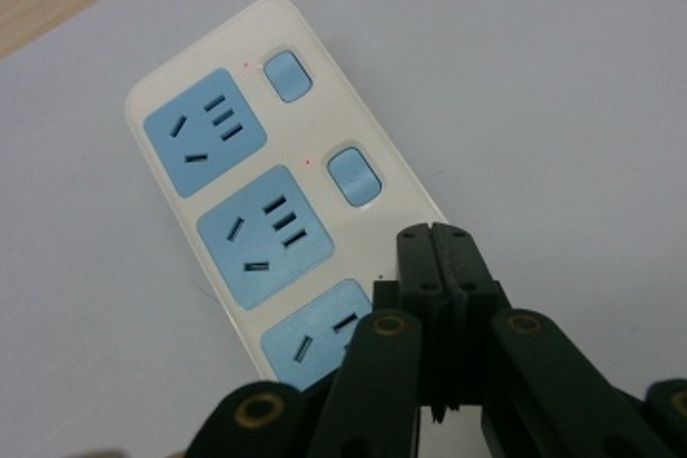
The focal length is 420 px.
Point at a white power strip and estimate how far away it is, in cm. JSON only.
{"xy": [229, 218], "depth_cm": 12.8}
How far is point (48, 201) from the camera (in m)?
0.172
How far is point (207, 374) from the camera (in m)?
0.150
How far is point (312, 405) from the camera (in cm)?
6.1
